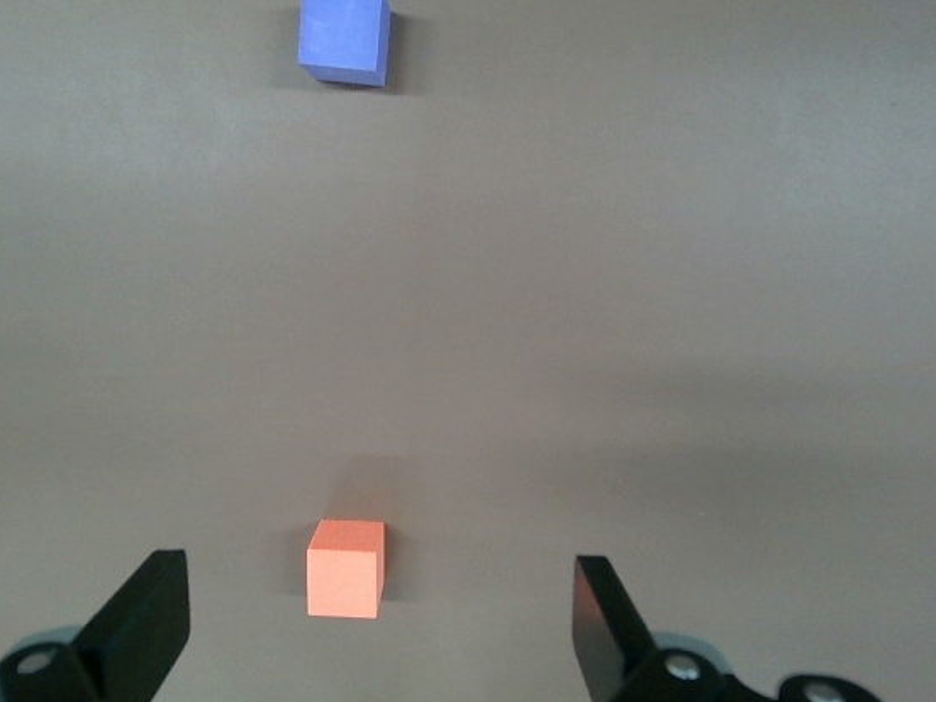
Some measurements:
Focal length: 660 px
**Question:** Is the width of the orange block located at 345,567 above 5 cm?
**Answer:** yes

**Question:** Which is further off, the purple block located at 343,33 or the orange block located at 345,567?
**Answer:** the orange block

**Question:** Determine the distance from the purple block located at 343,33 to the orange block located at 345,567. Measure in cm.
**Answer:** 43.0 cm

